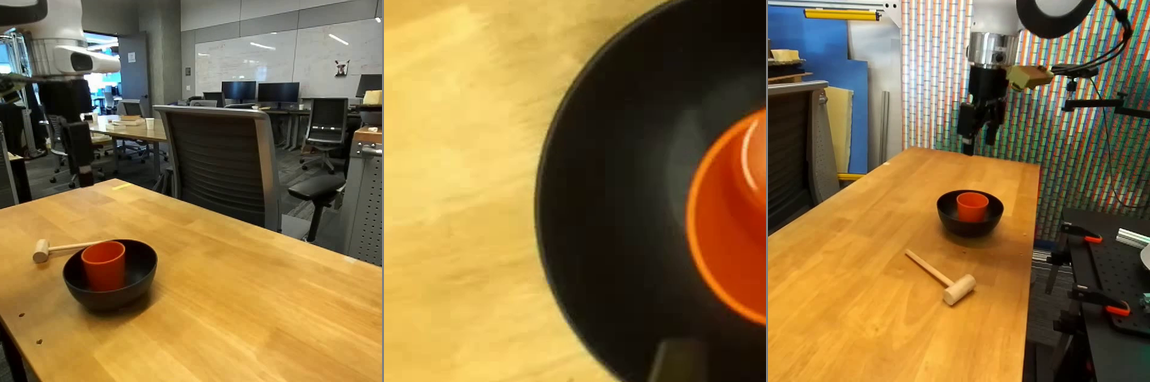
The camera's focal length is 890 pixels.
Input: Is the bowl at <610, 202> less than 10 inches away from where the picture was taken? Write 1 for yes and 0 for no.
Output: 0
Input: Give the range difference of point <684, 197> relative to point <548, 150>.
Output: 2.4 inches
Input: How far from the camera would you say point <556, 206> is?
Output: 13.4 inches
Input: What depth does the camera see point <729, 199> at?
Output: 14.6 inches
